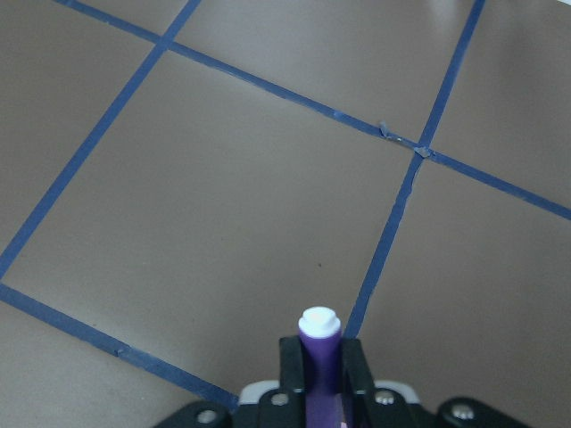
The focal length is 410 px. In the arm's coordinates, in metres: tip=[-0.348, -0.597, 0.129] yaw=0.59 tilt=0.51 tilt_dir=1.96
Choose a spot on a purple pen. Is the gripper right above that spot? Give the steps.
Purple pen: pixel (319, 360)
Spot straight below the gripper: (287, 372)
Error right in the picture ≈ -0.004 m
Error up in the picture ≈ 0.001 m
Picture right, in the arm's axes = (cos(yaw), sin(yaw)) = (cos(0.59), sin(0.59)) = (0.831, 0.556)
Picture up, in the arm's axes = (-sin(yaw), cos(yaw)) = (-0.556, 0.831)
Move = error right × picture right + error up × picture up = -0.004 × (0.831, 0.556) + 0.001 × (-0.556, 0.831) = (-0.004, -0.001) m
New position = tip + move = (-0.348, -0.597) + (-0.004, -0.001) = (-0.352, -0.598) m
Length of the move = √((-0.004)² + (-0.001)²) = 0.004 m
Lined up (within 0.02 m)? 0.004 < 0.02, so yes
